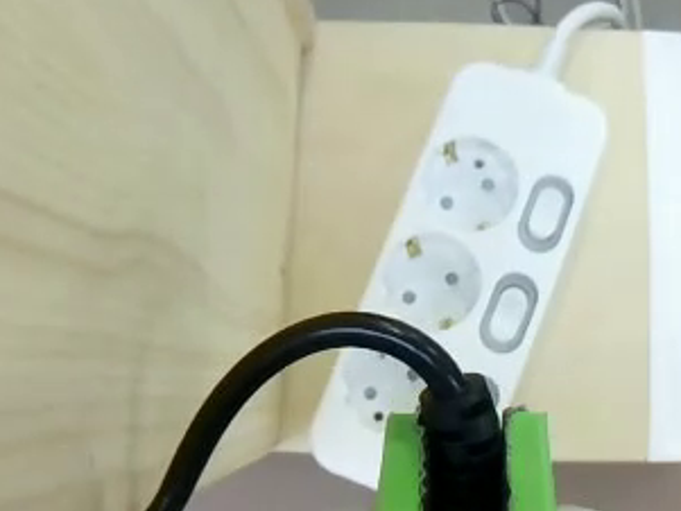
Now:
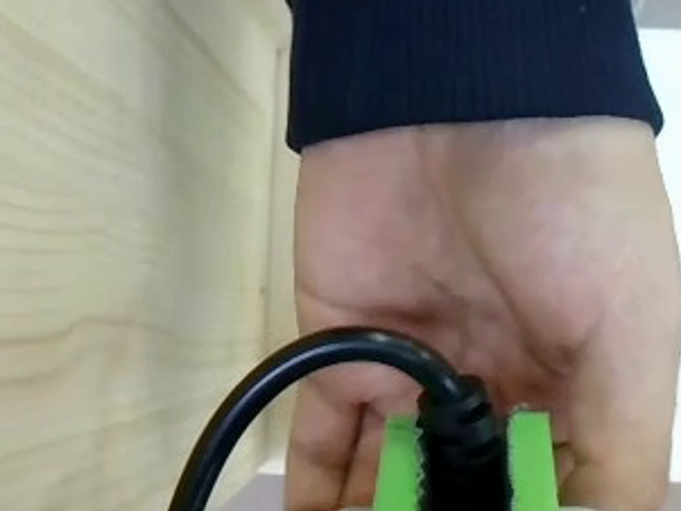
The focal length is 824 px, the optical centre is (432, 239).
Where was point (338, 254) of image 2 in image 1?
moved
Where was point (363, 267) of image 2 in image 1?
moved
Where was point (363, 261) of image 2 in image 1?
moved
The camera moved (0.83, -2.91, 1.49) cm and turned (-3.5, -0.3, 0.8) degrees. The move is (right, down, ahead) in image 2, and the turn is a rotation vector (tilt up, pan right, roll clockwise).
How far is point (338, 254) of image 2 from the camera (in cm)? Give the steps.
In image 1: it moved, so can't triangulate
Depth ≈ 17.4 cm
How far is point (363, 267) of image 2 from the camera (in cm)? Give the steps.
In image 1: it moved, so can't triangulate
Depth ≈ 17.4 cm
